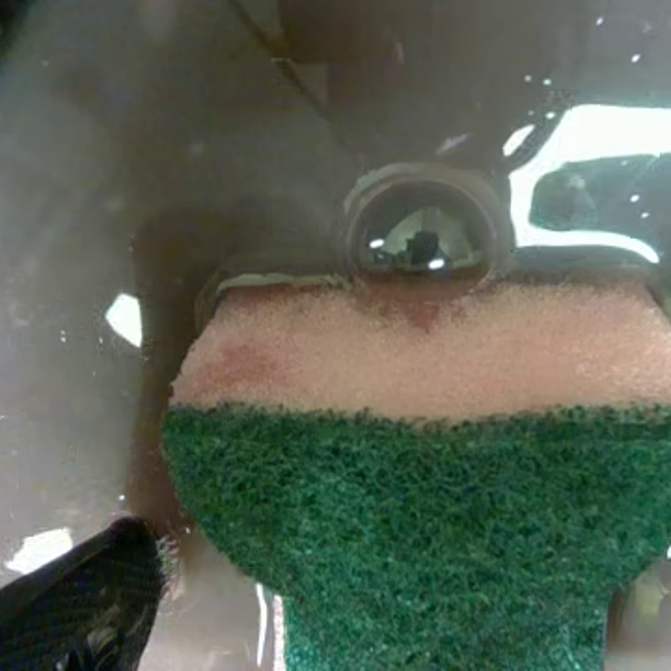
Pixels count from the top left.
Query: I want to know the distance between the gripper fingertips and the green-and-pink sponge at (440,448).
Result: 39 millimeters.
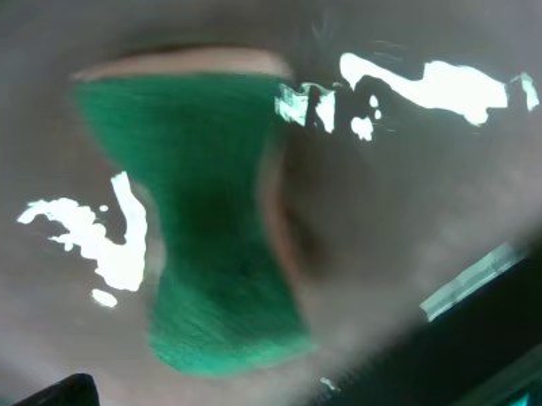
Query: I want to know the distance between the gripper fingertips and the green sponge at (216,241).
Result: 48 millimeters.
